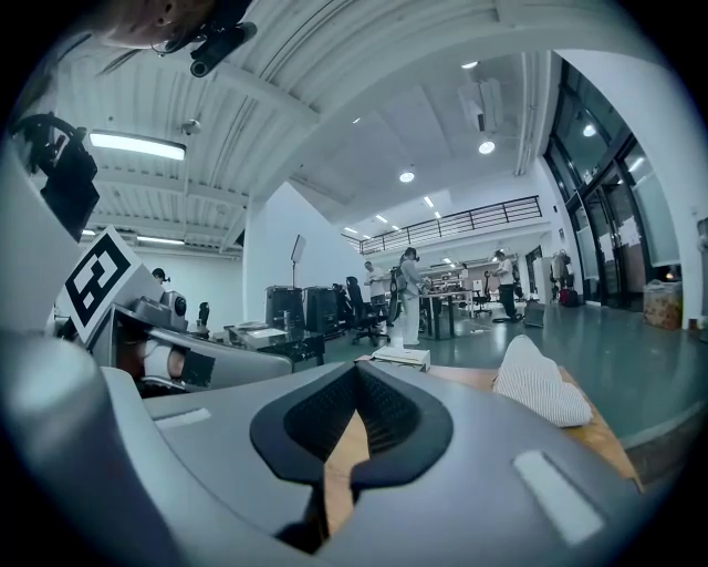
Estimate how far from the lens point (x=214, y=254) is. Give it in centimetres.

Maybe 396.4 cm.

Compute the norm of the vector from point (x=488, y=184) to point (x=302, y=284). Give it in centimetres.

Best guess: 642.2 cm.

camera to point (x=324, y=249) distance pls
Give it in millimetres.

Estimated at 3728 mm.

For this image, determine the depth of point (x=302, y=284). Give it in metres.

It's roughly 3.081 m from the lens.

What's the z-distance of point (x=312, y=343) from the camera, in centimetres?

Maybe 110.1 cm.

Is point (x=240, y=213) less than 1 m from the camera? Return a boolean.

False

